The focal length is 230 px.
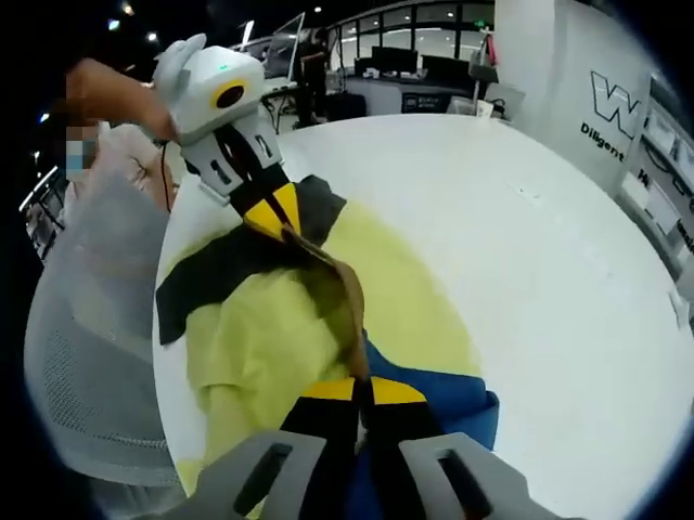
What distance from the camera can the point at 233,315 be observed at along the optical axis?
0.17 metres

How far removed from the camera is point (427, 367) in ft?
0.50

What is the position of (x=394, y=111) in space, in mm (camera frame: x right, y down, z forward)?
(324, -1508, 1764)

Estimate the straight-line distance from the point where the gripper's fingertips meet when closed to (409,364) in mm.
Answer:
39

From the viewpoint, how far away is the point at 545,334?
0.17 metres

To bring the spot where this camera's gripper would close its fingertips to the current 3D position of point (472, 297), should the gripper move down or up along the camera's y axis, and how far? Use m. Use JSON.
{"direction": "up", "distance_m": 0.031}

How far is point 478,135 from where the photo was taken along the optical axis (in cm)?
51.4

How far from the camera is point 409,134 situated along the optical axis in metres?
0.47

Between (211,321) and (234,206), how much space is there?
0.338 feet

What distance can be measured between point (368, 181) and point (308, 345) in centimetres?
25.0

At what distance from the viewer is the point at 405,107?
66.89 inches

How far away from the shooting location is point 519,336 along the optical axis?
0.538 ft

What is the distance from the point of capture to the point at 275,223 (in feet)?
0.60

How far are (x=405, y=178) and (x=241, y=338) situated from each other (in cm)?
30.6

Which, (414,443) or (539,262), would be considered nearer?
(414,443)

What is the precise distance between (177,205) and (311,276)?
0.37 m

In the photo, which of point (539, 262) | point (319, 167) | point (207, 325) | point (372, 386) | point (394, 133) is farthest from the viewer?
point (394, 133)

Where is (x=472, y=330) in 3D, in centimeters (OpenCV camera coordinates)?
(9.5, 5.1, 17.3)

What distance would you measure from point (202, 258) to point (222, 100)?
0.580 feet

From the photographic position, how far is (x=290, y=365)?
0.487ft

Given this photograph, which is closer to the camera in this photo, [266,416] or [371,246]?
[266,416]

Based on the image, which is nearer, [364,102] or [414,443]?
[414,443]

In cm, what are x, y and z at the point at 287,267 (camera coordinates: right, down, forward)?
(-6.7, -0.4, 20.8)

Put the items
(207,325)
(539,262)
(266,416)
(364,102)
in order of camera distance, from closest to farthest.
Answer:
(266,416) < (207,325) < (539,262) < (364,102)

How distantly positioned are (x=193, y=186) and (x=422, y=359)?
511 mm

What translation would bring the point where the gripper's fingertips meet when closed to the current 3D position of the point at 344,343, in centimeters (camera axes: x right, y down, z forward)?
(-2.2, -0.3, 3.2)

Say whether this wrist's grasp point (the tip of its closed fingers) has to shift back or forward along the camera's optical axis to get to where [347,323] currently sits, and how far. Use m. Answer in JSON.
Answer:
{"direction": "forward", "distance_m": 0.042}
